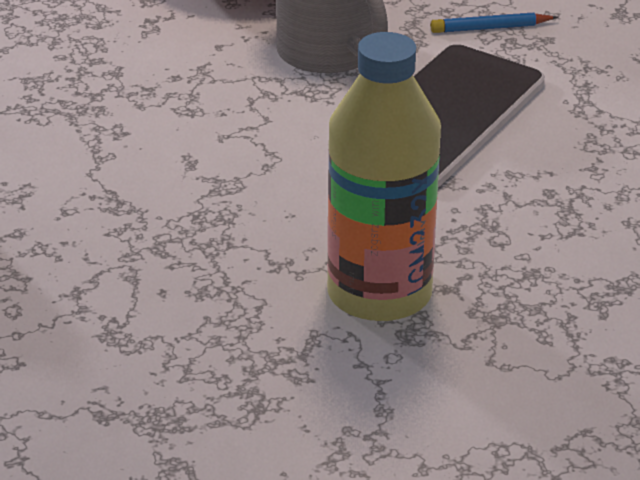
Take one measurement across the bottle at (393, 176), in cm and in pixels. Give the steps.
Actual size ≈ 5.8 cm
Opposite edges: (328, 174), (437, 178)
Size in pixels = √((437 − 328)² + (178 − 174)²) = 109 px
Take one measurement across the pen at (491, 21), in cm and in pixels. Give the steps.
Actual size ≈ 9.0 cm
Opposite edges: (430, 26), (558, 17)
Size in pixels = √((558 − 430)² + (26 − 17)²) = 128 px
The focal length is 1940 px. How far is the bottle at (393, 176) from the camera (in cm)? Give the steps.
Distance from the camera = focal length × actual size ÷ size in pixels = 1940 × 5.8 ÷ 109 = 103.2 cm
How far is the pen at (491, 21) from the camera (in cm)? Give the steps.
Distance from the camera = focal length × actual size ÷ size in pixels = 1940 × 9.0 ÷ 128 = 136.4 cm
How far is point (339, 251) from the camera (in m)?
1.061
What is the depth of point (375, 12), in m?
1.228
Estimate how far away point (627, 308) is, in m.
1.086
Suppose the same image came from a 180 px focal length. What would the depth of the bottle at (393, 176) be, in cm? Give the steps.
Distance from the camera = focal length × actual size ÷ size in pixels = 180 × 5.8 ÷ 109 = 9.6 cm
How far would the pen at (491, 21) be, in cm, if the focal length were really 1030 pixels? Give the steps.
Distance from the camera = focal length × actual size ÷ size in pixels = 1030 × 9.0 ÷ 128 = 72.4 cm
